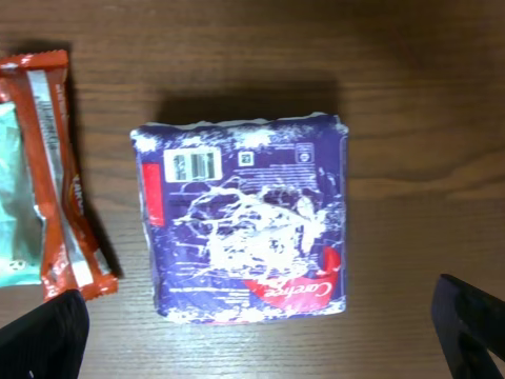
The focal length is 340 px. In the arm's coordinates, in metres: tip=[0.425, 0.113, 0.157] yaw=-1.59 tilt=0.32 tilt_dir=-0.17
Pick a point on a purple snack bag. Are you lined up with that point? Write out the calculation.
Purple snack bag: at (243, 183)
Where the gripper would land: (242, 231)
Gap right in the picture ~ 0.001 m
Gap up in the picture ~ 0.026 m
Picture right, in the arm's axes = (cos(yaw), sin(yaw)) = (cos(-1.59), sin(-1.59)) = (-0.019, -1.000)
Picture up, in the arm's axes = (-sin(yaw), cos(yaw)) = (1.000, -0.019)
Move = gap right * picture right + gap up * picture up = 0.001 * (-0.019, -1.000) + 0.026 * (1.000, -0.019) = (0.026, -0.001) m
Goal = tip + move = (0.425, 0.113) + (0.026, -0.001) = (0.451, 0.112) m
Distance to move = sqrt(0.026**2 + (-0.001)**2) = 0.026 m
Lined up (within 0.02 m)? 0.026 >= 0.02, so no
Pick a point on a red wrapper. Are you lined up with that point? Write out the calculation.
Red wrapper: at (25, 77)
Where the gripper would land: (242, 231)
Gap right in the picture ~ -0.137 m
Gap up in the picture ~ 0.090 m
Picture right, in the arm's axes = (cos(yaw), sin(yaw)) = (cos(-1.59), sin(-1.59)) = (-0.019, -1.000)
Picture up, in the arm's axes = (-sin(yaw), cos(yaw)) = (1.000, -0.019)
Move = gap right * picture right + gap up * picture up = -0.137 * (-0.019, -1.000) + 0.090 * (1.000, -0.019) = (0.093, 0.135) m
Goal = tip + move = (0.425, 0.113) + (0.093, 0.135) = (0.518, 0.248) m
Distance to move = sqrt(0.093**2 + 0.135**2) = 0.164 m
Lined up (within 0.02 m)? 0.164 >= 0.02, so no
